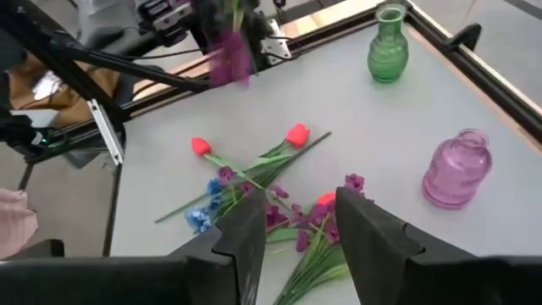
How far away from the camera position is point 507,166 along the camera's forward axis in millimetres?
399

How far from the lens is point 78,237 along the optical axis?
1528 mm

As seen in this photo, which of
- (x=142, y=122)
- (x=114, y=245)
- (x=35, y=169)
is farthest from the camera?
(x=35, y=169)

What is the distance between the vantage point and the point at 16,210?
1690 mm

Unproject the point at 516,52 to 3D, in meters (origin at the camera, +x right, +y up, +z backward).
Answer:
(1.374, 0.581, -1.540)

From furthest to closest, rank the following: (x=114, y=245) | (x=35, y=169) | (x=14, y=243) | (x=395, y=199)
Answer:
(x=35, y=169) > (x=14, y=243) > (x=114, y=245) > (x=395, y=199)

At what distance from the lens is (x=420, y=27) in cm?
59.3

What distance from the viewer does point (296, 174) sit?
1.591ft

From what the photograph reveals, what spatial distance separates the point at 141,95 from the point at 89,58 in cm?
19.3

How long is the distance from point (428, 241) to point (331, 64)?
1.956 ft

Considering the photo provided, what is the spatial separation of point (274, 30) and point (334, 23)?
0.484 feet

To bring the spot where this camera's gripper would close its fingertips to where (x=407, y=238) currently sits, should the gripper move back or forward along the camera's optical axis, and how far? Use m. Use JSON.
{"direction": "back", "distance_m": 0.044}

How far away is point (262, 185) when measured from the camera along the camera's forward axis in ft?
1.589

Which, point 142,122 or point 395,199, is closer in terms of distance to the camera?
point 395,199

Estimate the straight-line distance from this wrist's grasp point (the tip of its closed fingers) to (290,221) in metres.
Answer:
0.336

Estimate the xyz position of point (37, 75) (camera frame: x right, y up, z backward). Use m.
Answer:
(-1.066, 0.351, -1.213)

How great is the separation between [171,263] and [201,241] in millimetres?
30

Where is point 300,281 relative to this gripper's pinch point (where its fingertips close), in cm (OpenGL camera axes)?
(2.5, -15.8, -26.8)

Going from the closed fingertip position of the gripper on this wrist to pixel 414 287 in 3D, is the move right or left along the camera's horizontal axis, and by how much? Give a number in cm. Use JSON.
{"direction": "right", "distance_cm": 1.8}

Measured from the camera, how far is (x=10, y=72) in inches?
44.72

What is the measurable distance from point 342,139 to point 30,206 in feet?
7.204

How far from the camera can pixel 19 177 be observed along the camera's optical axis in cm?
201.2

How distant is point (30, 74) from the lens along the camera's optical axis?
1.196 m

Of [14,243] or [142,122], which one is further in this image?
[14,243]

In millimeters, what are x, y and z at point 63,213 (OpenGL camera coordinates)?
(-1297, -368, -1661)

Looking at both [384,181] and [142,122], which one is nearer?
[384,181]

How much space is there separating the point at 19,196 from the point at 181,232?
2092mm
